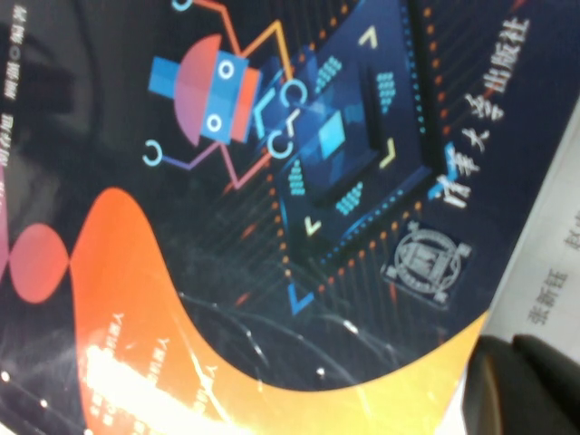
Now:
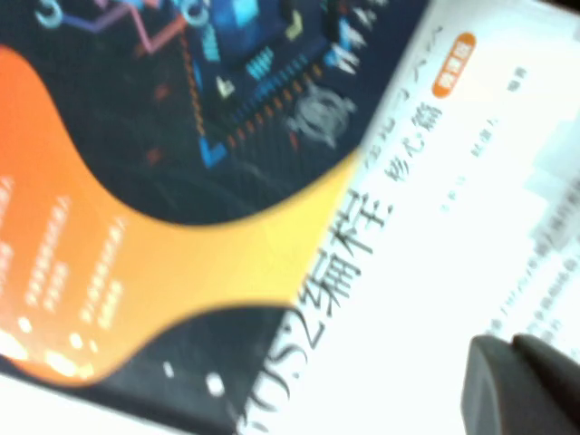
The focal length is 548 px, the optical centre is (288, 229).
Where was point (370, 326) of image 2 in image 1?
out of view
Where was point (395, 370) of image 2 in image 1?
out of view
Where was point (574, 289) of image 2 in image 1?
out of view
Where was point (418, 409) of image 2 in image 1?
out of view
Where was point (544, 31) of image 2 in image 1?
out of view
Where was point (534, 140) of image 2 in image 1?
out of view
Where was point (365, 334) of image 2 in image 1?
out of view
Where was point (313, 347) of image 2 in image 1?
out of view
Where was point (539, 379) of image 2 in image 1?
on the gripper
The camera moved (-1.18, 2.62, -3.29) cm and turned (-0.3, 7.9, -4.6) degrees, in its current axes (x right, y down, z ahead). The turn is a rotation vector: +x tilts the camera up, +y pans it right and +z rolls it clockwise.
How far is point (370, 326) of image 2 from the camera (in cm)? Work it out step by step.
In image 1: out of view, so can't triangulate
Estimated depth ≈ 17.4 cm
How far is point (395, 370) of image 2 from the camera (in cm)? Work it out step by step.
In image 1: out of view, so can't triangulate
Estimated depth ≈ 17.3 cm
